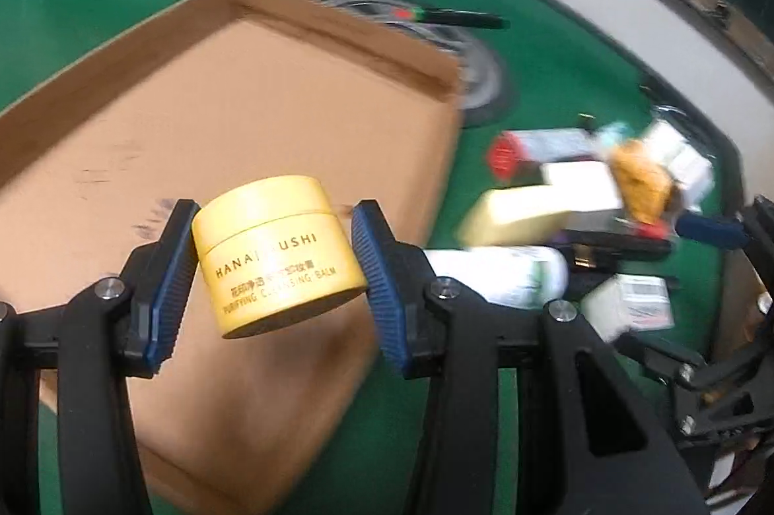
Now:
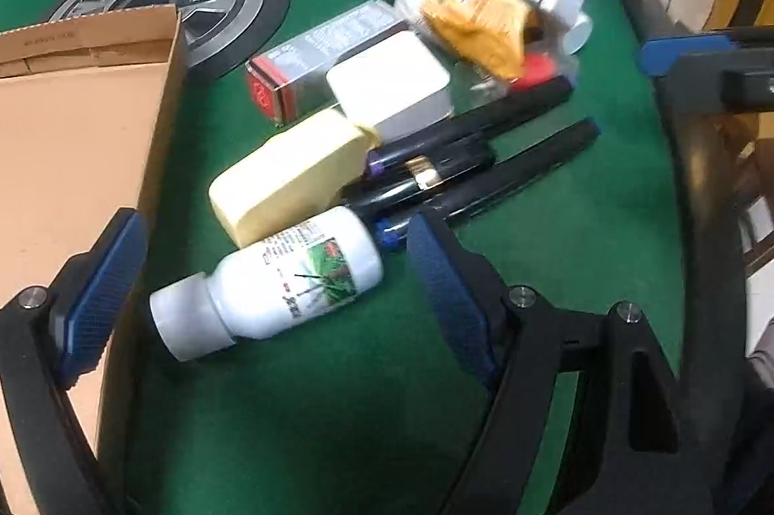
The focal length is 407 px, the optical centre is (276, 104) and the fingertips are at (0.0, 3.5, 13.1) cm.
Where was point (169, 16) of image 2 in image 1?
[452, 67]
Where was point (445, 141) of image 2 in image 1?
[598, 243]
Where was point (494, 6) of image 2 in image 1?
[654, 171]
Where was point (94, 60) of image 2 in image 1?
[369, 63]
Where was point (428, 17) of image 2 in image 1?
[612, 158]
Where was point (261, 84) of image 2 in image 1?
[507, 151]
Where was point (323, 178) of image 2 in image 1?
[540, 227]
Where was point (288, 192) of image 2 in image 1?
[530, 225]
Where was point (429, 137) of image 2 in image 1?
[590, 237]
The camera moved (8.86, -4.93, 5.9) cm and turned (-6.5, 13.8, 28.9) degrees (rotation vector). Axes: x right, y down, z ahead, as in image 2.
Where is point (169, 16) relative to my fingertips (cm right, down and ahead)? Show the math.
Match in image 1: (452, 67)
Lens distortion: too large to triangulate
Estimated depth ≈ 22.8 cm
Right of the camera ≈ -6.2 cm
Down from the camera ≈ -5.1 cm
From the fingertips = (right, down, depth) - fingertips = (-6.2, -5.1, 22.8) - (0.0, 3.5, 13.1) = (-6.2, -8.6, 9.7) cm
Would closing now pinch that exact spot? no
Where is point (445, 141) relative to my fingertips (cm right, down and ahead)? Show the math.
Match in image 1: (598, 243)
Lens distortion: too large to triangulate
Estimated depth ≈ 17.4 cm
Right of the camera ≈ 7.7 cm
Down from the camera ≈ 1.7 cm
From the fingertips = (right, down, depth) - fingertips = (7.7, 1.7, 17.4) - (0.0, 3.5, 13.1) = (7.7, -1.8, 4.3) cm
Would closing now pinch that exact spot? no
